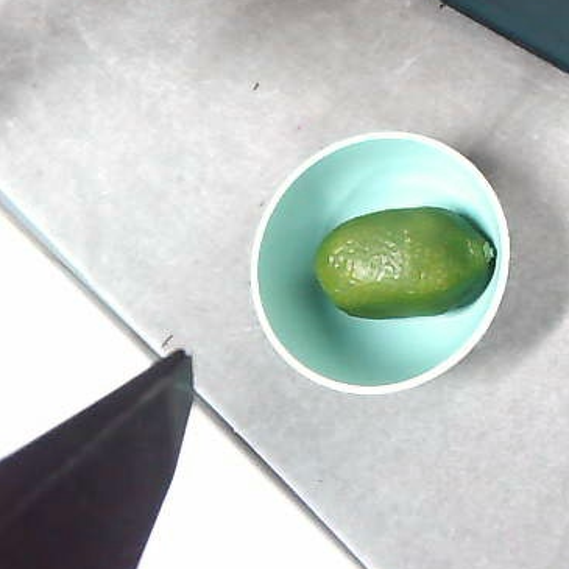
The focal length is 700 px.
Operator: need to line the fingers up with the bowl at pixel (303, 220), which way, left or right?
Robot: left
Operator: How deep is the bowl at pixel (303, 220) relative to the fingertips, in the gripper's pointing direction? Roughly is fine. Write numbers in words.
Robot: twenty-two centimetres
